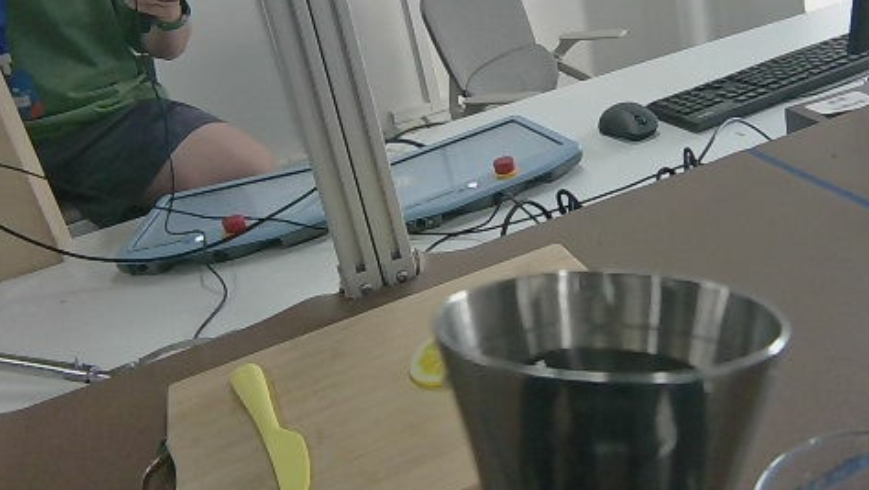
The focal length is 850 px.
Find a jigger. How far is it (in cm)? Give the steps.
Position in the image: (609, 388)
Opposite edges: (468, 434), (748, 434)
Size in the image = 748 - 468 = 280 px
Physical size: about 6.2 cm
Depth = focal length * physical size / size in the image = 850 * 6.2 / 280 = 18.8 cm
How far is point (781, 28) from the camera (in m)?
1.686
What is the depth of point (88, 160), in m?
1.499
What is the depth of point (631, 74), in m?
1.592
